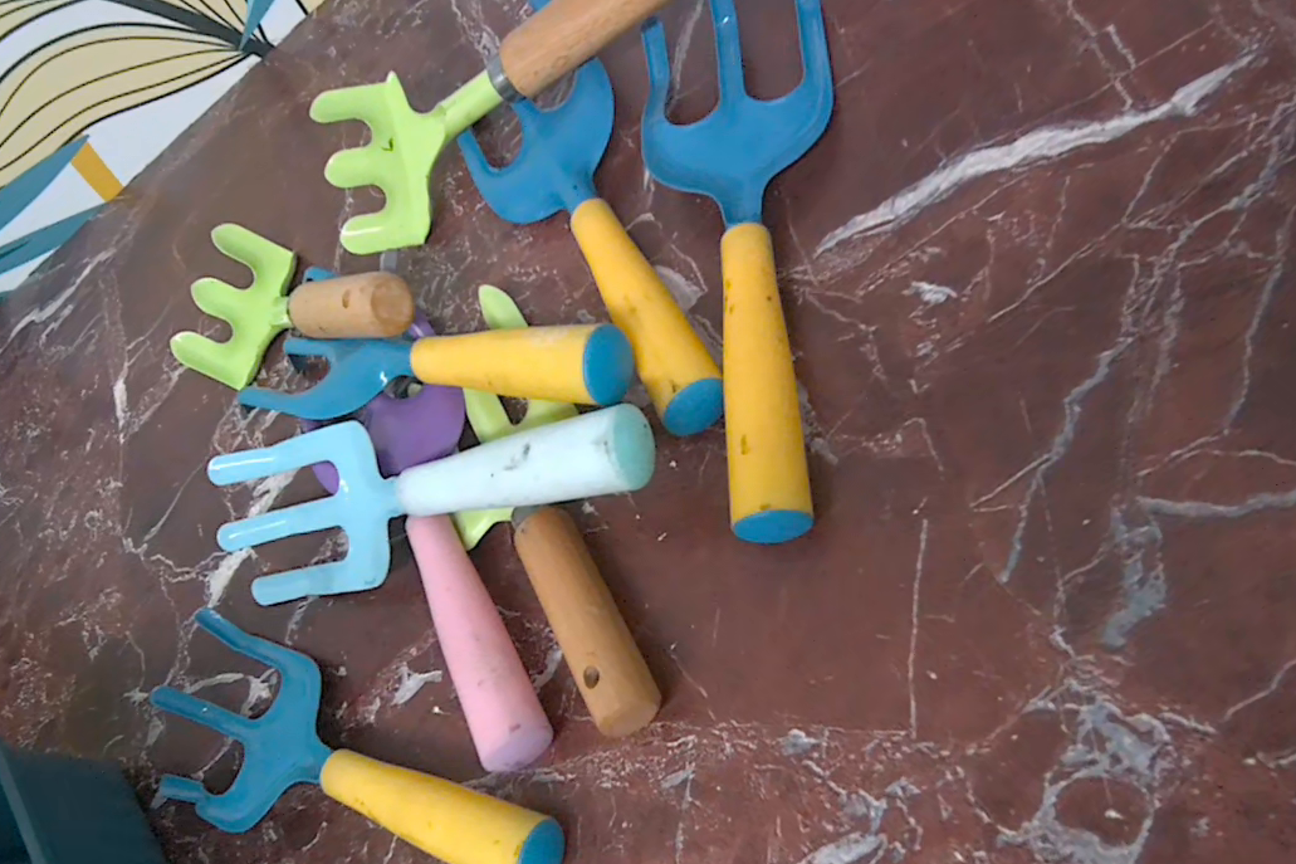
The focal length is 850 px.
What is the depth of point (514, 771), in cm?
31.0
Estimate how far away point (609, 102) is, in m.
0.34
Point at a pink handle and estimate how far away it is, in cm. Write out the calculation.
Location: (482, 659)
Edges: (430, 516), (524, 767)
Span in the image = √((524 - 430)² + (767 - 516)²) = 268 px
True span ≈ 10.0 cm
Distance = focal length × true span / span in the image = 850 × 10.0 / 268 = 31.7 cm
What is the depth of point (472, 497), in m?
0.30
